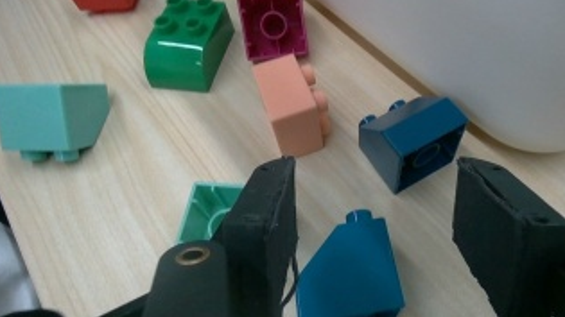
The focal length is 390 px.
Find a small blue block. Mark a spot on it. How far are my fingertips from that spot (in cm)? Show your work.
Where the fingertips would meet: pixel (372, 183), depth: about 11.2 cm
Small blue block: pixel (348, 299), depth: about 11.4 cm
Forward = object depth - fingertip depth = 11.4 - 11.2 = 0.2 cm
Right of the fingertips: about -0.7 cm
Down from the fingertips: about 3.4 cm
Total distance = sqrt(forward^2 + right^2 + down^2) = sqrt(0.2^2 + (-0.7)^2 + 3.4^2) = 3.5 cm
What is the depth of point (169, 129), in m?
0.188
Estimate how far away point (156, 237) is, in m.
0.160
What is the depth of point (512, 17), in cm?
11.9
